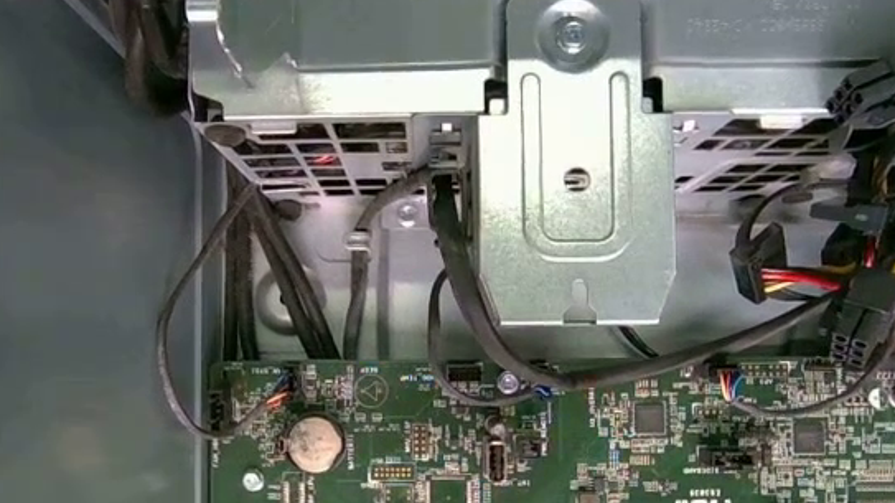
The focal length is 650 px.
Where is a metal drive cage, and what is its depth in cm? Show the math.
Location: (577, 142)
Edge pixels: (208, 126), (831, 126)
Size in pixels = 831 - 208 = 623 px
Actual size ≈ 16.7 cm
Distance from the camera = focal length × actual size / size in pixels = 650 × 16.7 / 623 = 17.4 cm
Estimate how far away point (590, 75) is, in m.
0.16
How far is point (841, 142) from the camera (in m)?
0.17
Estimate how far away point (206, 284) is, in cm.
24.5
